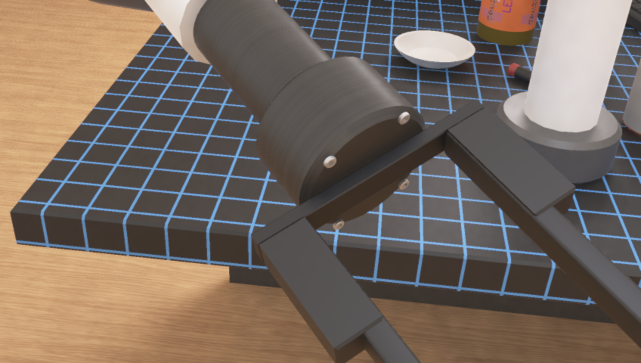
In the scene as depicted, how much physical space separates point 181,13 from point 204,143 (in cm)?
22.7

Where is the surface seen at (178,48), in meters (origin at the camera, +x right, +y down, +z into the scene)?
(-0.137, -0.127, 0.707)

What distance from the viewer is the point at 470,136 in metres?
0.29

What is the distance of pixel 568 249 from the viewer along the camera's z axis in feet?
0.85

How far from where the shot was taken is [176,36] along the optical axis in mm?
350

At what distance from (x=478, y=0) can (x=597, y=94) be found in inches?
15.27

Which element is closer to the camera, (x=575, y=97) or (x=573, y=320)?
(x=575, y=97)

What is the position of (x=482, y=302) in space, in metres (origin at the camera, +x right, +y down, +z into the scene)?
(0.299, 0.222, 1.358)

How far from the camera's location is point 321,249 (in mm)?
267

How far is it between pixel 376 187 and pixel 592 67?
10.87 inches

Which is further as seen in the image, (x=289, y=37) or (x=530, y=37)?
(x=530, y=37)

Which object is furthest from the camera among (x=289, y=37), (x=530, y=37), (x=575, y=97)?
(x=530, y=37)

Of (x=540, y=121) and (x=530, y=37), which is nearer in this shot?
(x=540, y=121)

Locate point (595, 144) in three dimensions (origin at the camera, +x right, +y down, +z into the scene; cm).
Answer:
(19.3, -2.6, 51.8)

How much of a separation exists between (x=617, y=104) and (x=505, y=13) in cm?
15.5

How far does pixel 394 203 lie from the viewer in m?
0.50

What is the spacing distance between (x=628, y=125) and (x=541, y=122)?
0.387 ft

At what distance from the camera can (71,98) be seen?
6.551ft

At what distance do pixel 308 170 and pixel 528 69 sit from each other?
1.502 ft

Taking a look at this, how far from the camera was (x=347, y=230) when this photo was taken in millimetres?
474

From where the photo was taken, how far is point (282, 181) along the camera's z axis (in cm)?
29.3

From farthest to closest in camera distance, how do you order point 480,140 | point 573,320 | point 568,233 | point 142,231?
1. point 573,320
2. point 142,231
3. point 480,140
4. point 568,233

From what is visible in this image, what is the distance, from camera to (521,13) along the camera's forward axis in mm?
739
